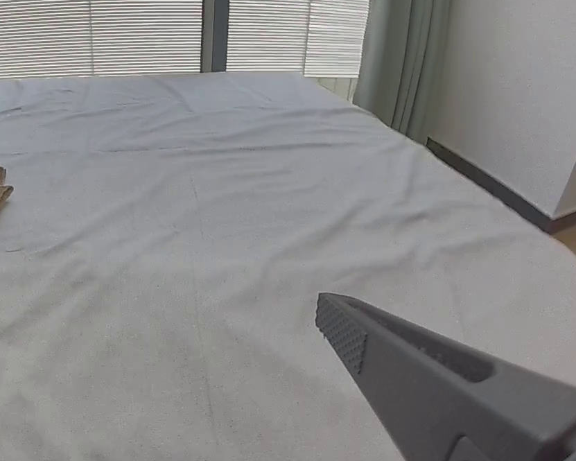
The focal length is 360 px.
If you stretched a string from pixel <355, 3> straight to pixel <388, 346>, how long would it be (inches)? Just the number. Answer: 66.7
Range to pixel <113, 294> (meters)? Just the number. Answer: 0.405
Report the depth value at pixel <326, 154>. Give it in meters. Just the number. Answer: 0.835
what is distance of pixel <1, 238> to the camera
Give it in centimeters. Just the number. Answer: 41.4
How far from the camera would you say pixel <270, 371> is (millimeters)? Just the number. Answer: 387
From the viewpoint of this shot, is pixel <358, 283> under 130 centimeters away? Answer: Yes.
